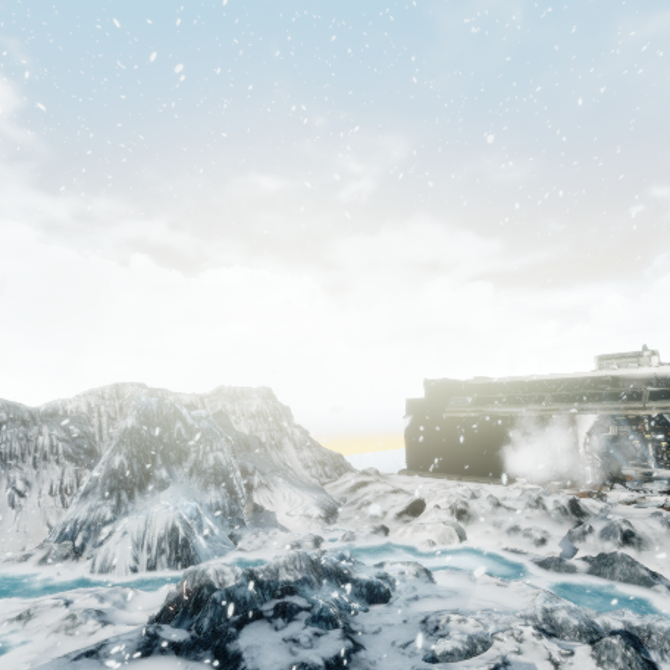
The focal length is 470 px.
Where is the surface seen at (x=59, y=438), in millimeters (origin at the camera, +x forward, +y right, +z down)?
(19658, -11864, 4510)

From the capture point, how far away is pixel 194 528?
48.2 ft

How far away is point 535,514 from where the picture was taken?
632 inches

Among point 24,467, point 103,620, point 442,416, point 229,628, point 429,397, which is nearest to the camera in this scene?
point 229,628

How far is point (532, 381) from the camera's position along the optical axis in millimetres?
23575

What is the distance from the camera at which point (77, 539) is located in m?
14.8

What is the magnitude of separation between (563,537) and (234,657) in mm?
10926

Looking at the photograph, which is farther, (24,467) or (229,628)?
(24,467)

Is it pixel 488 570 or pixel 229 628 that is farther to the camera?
pixel 488 570

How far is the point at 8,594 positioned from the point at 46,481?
6.73 metres

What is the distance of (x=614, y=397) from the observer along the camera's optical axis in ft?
80.9

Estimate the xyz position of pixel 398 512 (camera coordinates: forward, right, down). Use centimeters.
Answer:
(1762, 229, 656)

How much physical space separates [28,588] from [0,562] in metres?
2.41

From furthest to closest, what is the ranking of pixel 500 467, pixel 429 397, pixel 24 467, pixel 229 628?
pixel 429 397
pixel 500 467
pixel 24 467
pixel 229 628

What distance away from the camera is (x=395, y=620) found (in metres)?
9.79

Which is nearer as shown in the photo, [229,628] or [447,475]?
[229,628]

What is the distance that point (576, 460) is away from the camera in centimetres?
1900

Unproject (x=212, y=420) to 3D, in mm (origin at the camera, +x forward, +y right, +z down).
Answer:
(22935, -6096, 4298)

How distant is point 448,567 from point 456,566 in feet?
2.29

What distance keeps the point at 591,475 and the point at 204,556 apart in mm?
14696

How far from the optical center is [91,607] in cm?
1049

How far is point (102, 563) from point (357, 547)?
7.72 metres

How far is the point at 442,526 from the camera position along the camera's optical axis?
15.7 meters
